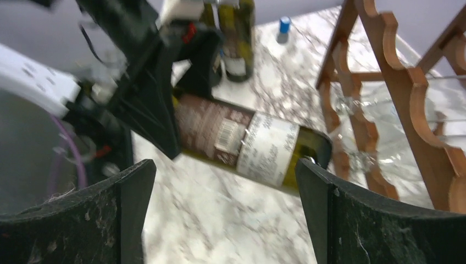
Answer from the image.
Given the wine rack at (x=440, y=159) and the dark brown label at (x=212, y=123), the closer one to the gripper is the dark brown label.
Horizontally, the bottle at (x=248, y=142) is offset from the gripper to the right.
For the fingertips to be even with the bottle at (x=248, y=142), the arm must advance 5.7 cm.
